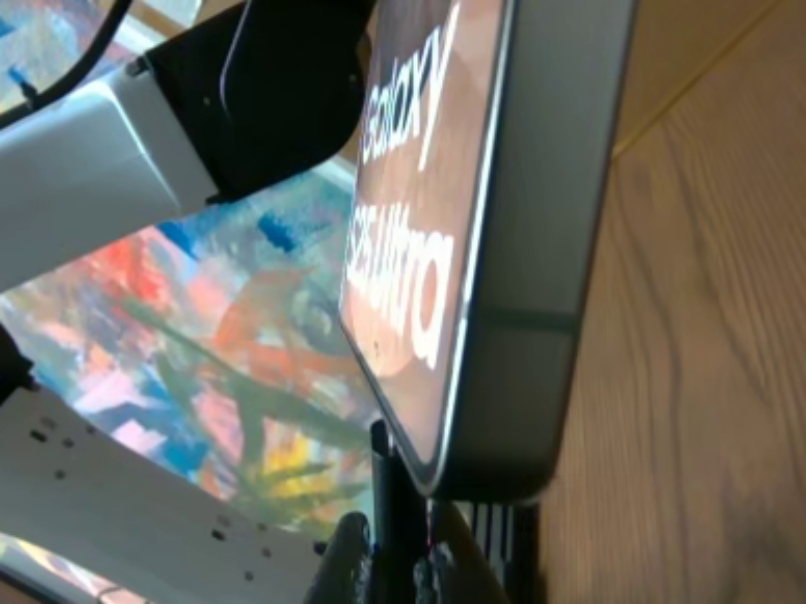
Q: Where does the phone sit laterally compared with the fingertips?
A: right 9 mm
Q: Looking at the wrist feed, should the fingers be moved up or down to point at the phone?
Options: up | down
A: up
